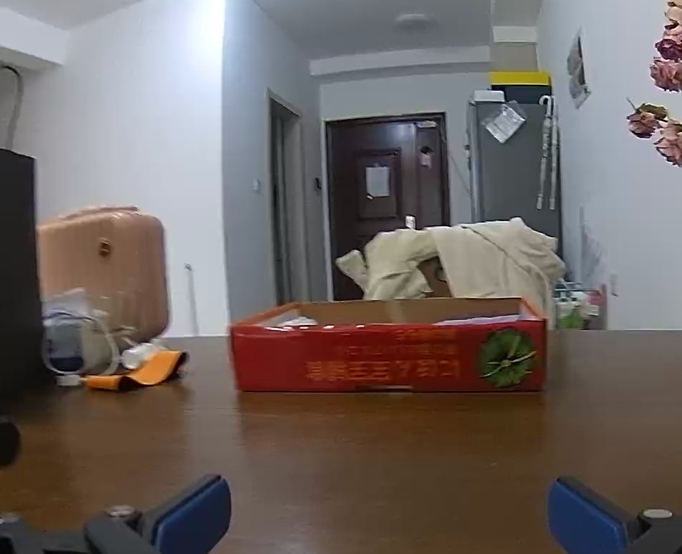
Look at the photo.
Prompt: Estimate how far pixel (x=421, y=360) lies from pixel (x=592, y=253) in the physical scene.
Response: 2.09 meters.

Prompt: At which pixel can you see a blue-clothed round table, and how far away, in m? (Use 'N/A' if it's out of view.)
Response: N/A

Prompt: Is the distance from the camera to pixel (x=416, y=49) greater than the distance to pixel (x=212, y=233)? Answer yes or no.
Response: Yes.

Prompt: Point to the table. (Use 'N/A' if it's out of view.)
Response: (x=389, y=470)

